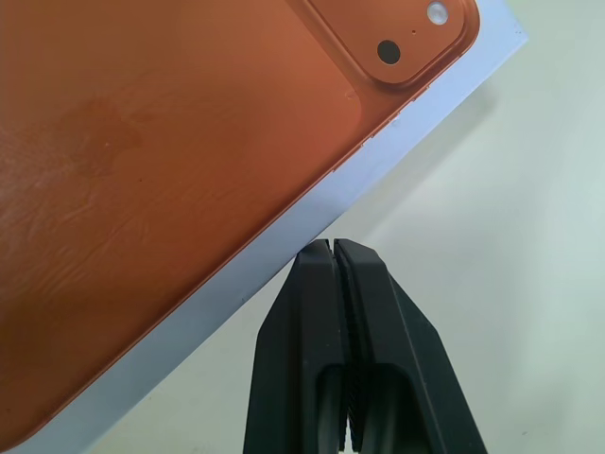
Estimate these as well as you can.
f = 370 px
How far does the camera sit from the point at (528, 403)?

5.5 inches.

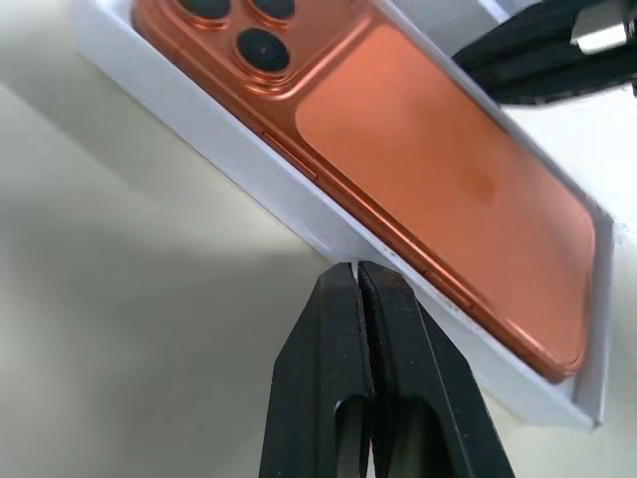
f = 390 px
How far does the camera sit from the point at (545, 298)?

4.3 inches.

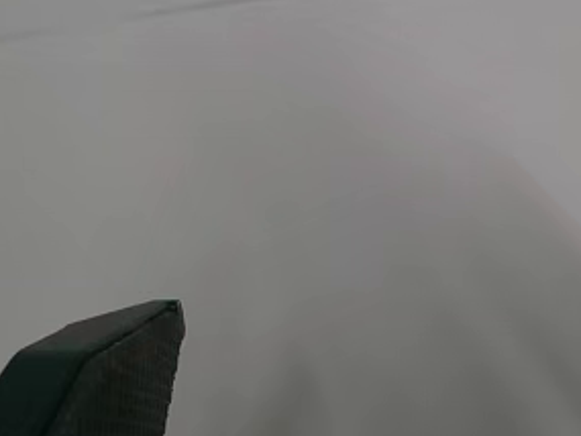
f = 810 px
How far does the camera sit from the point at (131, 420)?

3.4 inches.

